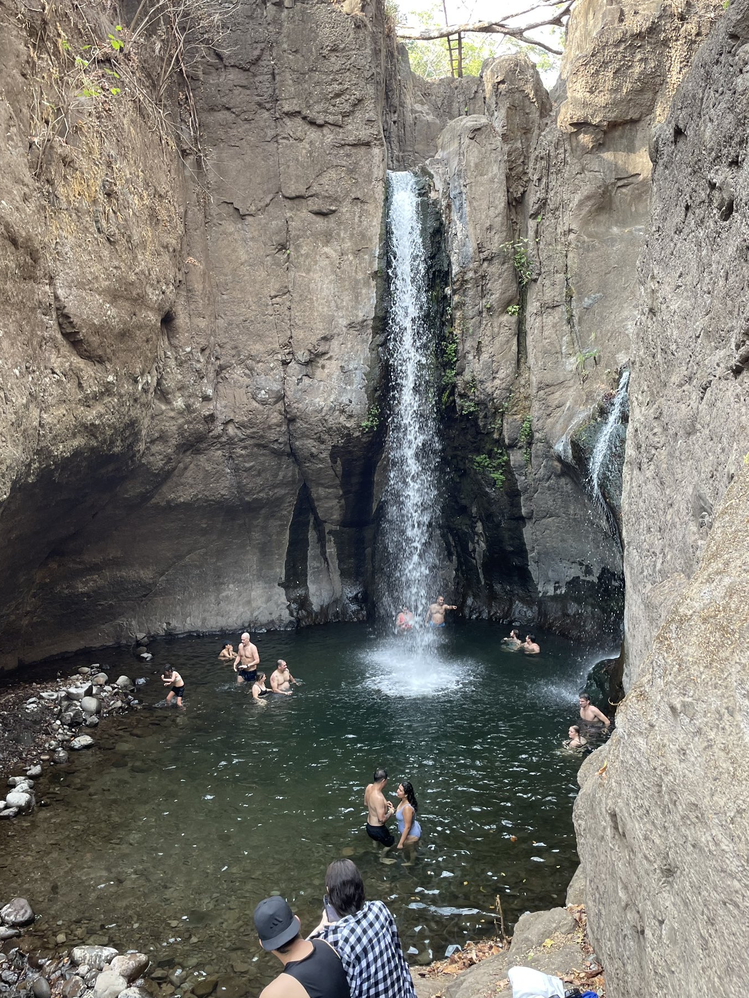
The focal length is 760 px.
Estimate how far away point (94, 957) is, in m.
6.18
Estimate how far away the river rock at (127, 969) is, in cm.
607.4
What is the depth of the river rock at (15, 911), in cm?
674.2
